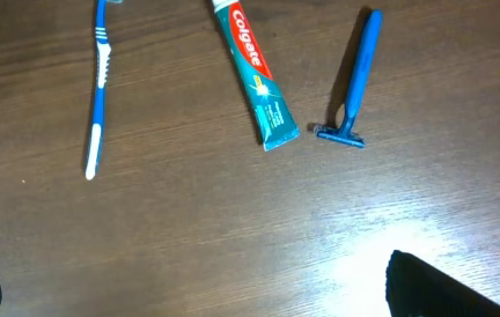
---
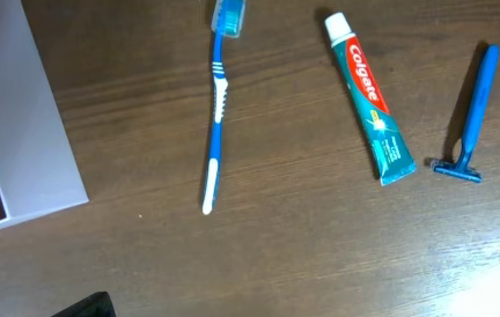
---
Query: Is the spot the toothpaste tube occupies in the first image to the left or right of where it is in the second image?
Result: left
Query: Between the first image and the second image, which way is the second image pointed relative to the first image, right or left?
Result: left
